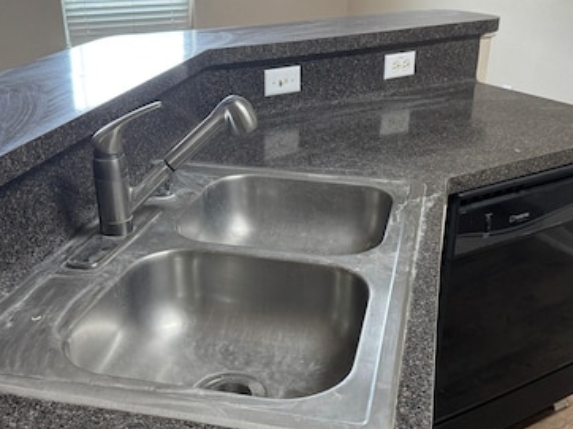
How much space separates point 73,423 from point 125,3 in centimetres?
392

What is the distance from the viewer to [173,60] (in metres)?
1.55

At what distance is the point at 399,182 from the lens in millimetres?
1421

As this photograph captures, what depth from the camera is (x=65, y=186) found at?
1.15m

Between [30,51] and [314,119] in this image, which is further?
[30,51]

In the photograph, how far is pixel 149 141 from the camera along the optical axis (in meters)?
1.46

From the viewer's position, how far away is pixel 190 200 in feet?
4.41

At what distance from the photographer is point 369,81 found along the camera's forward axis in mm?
2022

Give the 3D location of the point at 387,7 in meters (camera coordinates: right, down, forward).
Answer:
(0.67, -1.38, 4.54)

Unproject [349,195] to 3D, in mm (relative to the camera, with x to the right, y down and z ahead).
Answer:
(134, -40, 1446)

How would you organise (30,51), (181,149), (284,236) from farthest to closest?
(30,51) > (284,236) > (181,149)

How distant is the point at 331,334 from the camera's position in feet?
3.60

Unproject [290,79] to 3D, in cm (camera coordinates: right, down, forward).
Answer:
(1, -38, 189)

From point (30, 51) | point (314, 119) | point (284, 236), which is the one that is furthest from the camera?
point (30, 51)

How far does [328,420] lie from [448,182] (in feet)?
2.77

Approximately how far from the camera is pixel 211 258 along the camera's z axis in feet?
3.70

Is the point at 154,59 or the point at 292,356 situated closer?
the point at 292,356

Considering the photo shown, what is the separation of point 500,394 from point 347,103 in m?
0.93

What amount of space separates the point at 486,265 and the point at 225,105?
2.50 ft

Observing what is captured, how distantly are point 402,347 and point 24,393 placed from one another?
1.48 feet

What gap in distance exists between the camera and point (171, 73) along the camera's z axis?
57.2 inches

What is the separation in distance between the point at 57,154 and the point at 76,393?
1.58 ft

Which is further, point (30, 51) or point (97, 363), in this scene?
point (30, 51)
